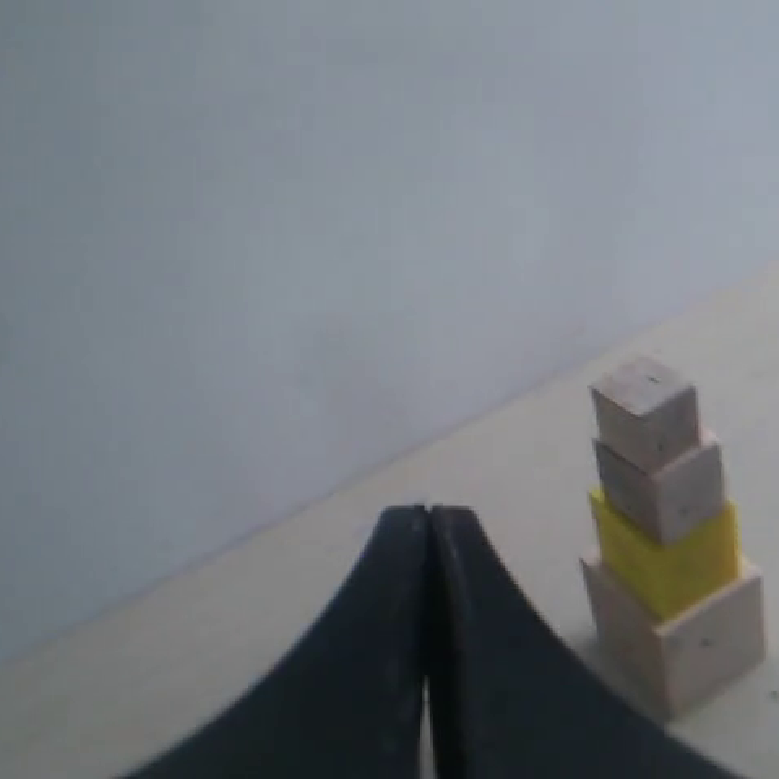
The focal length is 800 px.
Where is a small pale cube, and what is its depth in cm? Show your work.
Pixel: (684, 658)
Edges: (599, 633), (765, 642)
Size in the image = √((765 - 599)² + (642 - 633)²) = 166 px
Actual size ≈ 10.5 cm
Depth = focal length · actual size / size in the image = 800 · 10.5 / 166 = 50.6 cm
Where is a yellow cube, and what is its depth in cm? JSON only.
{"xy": [669, 576], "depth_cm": 46.1}
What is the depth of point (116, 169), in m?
0.573
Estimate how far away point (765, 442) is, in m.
0.691
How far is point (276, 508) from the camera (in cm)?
75.3
